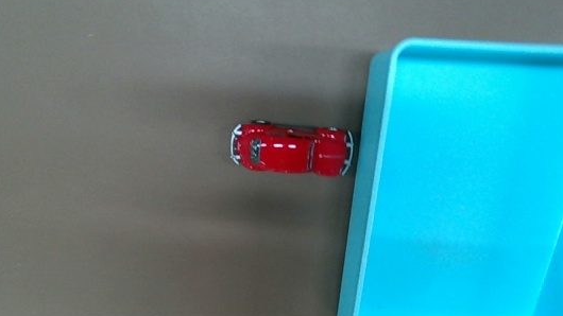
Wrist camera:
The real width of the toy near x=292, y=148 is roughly five centimetres.
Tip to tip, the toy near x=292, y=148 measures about twelve centimetres.
